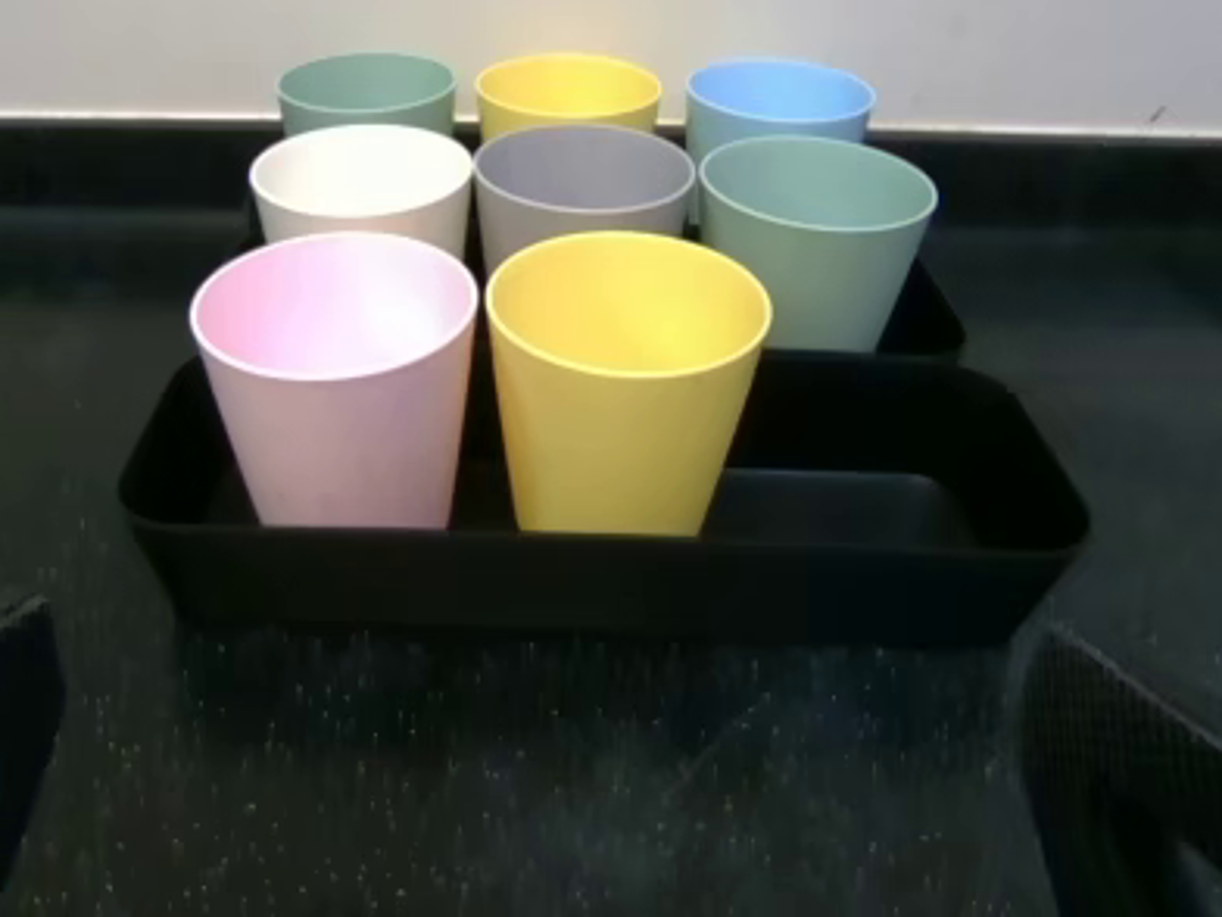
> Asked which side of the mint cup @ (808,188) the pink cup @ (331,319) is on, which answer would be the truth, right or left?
left
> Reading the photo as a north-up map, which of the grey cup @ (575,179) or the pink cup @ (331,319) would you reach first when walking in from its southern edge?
the pink cup
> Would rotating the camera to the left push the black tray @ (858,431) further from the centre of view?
yes
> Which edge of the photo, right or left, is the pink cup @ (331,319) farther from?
right
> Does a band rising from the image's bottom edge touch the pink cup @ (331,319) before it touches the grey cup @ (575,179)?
yes
